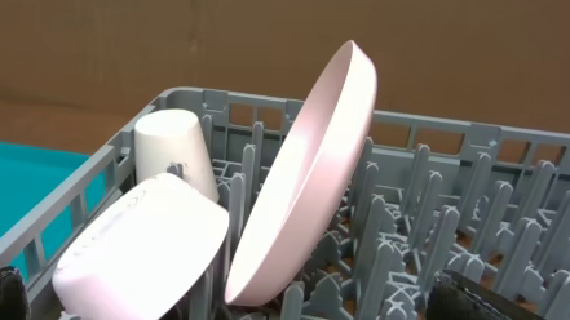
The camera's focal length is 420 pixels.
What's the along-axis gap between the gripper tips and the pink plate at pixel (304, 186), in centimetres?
8.8 cm.
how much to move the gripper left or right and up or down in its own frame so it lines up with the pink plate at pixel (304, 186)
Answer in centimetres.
Right: 3.4 cm and down: 2.5 cm.
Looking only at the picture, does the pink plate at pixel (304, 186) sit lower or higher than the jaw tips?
Higher.
